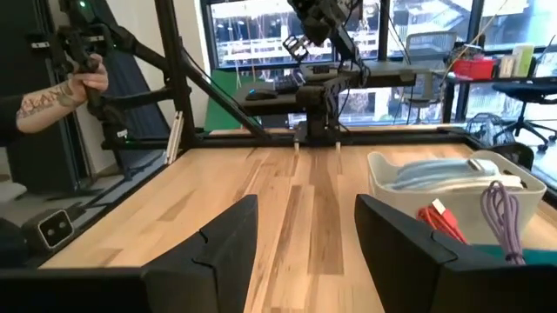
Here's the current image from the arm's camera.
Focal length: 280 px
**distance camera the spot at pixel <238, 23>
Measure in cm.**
about 349.0 centimeters

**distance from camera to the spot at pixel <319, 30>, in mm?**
about 565 millimeters

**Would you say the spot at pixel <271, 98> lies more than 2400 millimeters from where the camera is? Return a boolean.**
false

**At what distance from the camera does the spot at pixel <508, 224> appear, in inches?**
about 10.2 inches

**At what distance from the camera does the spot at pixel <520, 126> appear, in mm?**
about 2970 millimeters

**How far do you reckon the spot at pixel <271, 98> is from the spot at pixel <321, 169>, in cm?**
about 55.2 centimeters

